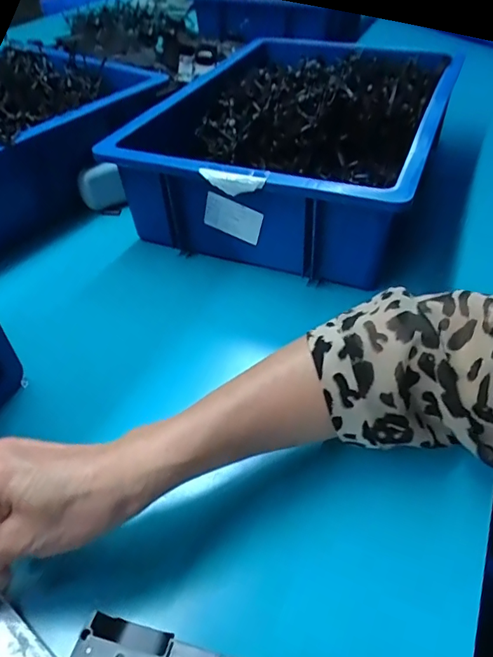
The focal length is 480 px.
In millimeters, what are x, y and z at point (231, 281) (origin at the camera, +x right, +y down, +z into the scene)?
(-17, -53, 537)

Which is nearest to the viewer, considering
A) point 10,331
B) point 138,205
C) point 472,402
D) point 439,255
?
point 472,402

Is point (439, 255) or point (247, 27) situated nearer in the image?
point (247, 27)

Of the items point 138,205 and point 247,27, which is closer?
point 138,205

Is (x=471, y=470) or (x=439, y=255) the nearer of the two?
(x=471, y=470)

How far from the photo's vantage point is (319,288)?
0.496m

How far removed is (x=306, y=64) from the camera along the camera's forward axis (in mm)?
661

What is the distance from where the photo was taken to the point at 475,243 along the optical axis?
117.0 cm

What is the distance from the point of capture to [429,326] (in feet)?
0.957

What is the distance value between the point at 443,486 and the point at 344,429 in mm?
89

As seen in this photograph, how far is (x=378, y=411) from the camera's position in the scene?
0.945 ft

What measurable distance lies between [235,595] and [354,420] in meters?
0.138

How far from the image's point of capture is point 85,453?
0.866 ft

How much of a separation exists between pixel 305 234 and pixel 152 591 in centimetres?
31.8

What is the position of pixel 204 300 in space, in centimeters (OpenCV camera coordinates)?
(-4.8, -3.2, 56.1)

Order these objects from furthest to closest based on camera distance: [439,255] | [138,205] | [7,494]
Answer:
[439,255], [138,205], [7,494]

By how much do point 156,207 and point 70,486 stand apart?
1.073 ft

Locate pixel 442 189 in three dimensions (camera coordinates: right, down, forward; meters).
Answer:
(0.361, -0.256, 0.889)

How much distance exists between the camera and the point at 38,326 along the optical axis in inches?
22.82

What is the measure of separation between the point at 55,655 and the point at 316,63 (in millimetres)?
715

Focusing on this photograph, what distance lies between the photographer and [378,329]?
0.971ft

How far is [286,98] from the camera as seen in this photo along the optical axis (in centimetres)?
61.8

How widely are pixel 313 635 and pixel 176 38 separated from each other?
3.630ft
